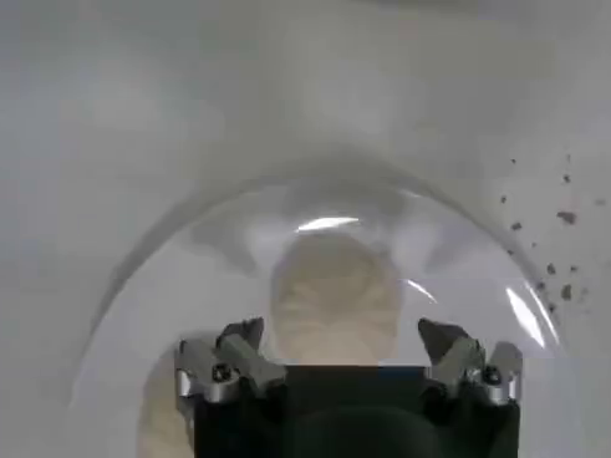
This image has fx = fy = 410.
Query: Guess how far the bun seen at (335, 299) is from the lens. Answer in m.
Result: 0.274 meters
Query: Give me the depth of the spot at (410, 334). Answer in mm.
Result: 277 millimeters
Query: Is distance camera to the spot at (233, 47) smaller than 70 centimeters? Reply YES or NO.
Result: YES
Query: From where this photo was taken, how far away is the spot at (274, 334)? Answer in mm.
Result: 270 millimeters
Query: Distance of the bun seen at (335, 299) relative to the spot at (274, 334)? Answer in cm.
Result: 4.6 centimeters
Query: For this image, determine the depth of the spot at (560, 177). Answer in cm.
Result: 30.3 centimeters
